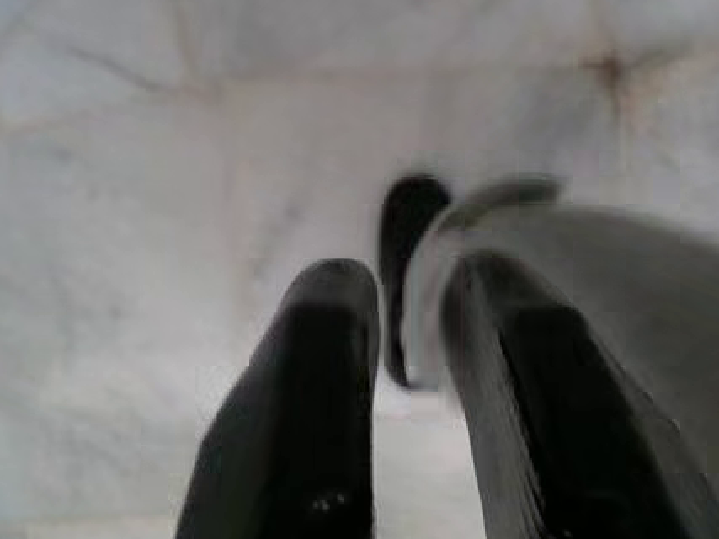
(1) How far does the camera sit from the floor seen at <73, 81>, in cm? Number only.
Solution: 63.0
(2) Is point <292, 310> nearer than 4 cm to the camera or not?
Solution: nope
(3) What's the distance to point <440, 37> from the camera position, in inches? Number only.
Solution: 24.1
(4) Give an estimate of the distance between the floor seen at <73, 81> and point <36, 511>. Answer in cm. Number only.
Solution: 42.2
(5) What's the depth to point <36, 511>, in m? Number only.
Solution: 0.688
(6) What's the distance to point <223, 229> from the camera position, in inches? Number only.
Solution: 25.3
